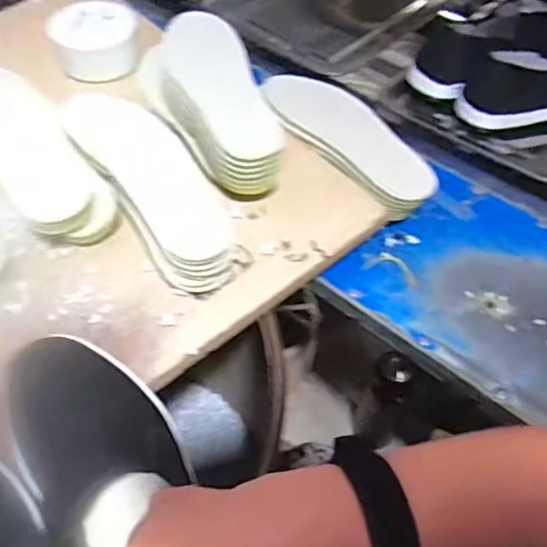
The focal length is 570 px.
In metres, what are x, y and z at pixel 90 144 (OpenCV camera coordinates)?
(-0.191, -0.134, 0.588)

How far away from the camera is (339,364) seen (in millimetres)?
1105

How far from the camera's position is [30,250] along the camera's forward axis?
0.540 m

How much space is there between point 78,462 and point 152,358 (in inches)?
3.94

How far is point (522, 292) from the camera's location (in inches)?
24.22

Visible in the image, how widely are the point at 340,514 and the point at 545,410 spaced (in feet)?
1.156

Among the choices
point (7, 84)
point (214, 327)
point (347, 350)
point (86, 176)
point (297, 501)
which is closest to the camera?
point (297, 501)

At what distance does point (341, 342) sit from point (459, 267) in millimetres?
468

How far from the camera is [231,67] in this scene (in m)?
0.629

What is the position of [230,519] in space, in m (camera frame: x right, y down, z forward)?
(-0.019, 0.109, 0.251)

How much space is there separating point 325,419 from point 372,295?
2.086 ft

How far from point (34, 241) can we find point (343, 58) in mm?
533

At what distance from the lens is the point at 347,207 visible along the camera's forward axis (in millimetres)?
602

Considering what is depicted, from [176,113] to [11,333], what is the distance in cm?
30.8

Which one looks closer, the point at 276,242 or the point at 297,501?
the point at 297,501

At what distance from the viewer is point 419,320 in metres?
0.578

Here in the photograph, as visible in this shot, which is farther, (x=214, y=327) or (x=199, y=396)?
(x=199, y=396)

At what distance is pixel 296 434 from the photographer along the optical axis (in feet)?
3.907

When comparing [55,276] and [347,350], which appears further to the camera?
[347,350]

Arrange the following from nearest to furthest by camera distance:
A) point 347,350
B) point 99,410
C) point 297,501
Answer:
point 297,501 < point 99,410 < point 347,350

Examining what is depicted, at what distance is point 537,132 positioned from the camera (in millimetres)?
762

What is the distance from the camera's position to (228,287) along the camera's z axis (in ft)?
1.754

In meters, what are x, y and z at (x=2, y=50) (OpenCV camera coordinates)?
(-0.346, -0.285, 0.723)
